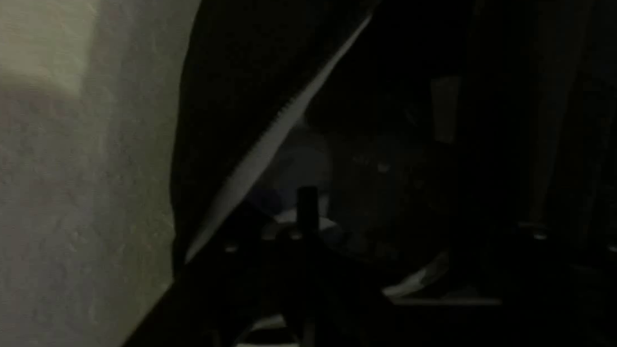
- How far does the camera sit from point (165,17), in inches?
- approx. 8.8 inches
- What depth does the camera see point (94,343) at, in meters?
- approx. 0.140 meters
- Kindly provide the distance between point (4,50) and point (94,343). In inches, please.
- approx. 4.6 inches
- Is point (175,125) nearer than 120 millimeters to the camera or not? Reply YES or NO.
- NO
